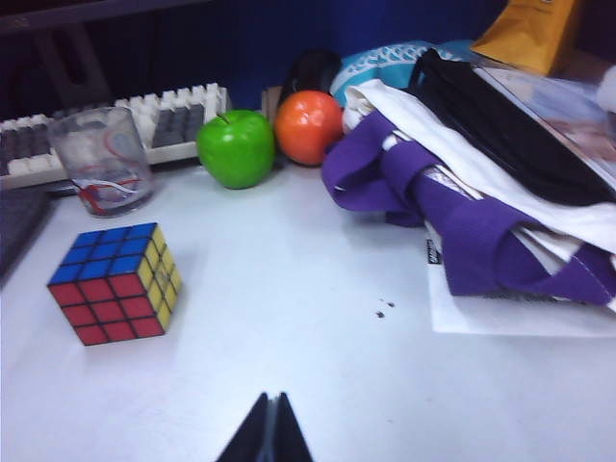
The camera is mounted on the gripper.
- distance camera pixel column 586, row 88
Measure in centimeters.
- Pixel column 586, row 88 sits about 43.2 centimeters away.
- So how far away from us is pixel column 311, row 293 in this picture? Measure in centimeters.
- Looks like 31.5 centimeters.
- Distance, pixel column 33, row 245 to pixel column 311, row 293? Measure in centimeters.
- They're about 28.7 centimeters apart.
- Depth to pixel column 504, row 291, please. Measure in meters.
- Looks like 0.272 meters.
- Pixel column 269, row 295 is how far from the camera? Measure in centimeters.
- The camera is 31.9 centimeters from pixel column 269, row 295.
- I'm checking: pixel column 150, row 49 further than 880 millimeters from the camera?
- nope
